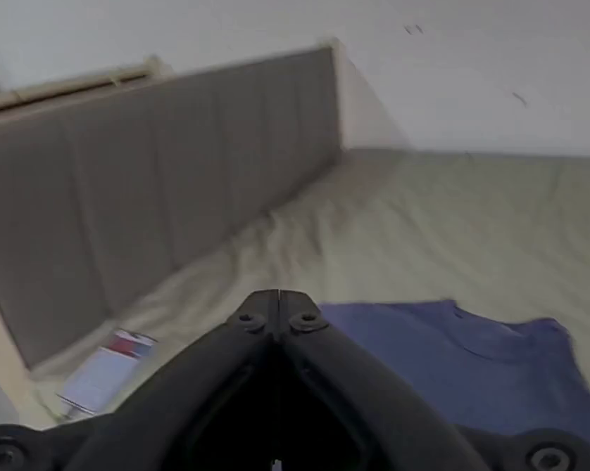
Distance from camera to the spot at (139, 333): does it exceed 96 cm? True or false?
false

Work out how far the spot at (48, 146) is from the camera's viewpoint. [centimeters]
around 44.9 cm

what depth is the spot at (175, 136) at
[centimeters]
around 65.9 cm

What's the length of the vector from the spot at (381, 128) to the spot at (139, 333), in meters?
around 1.043 m

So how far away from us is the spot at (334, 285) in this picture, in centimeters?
around 66.9 cm

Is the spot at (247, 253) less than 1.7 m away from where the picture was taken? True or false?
true

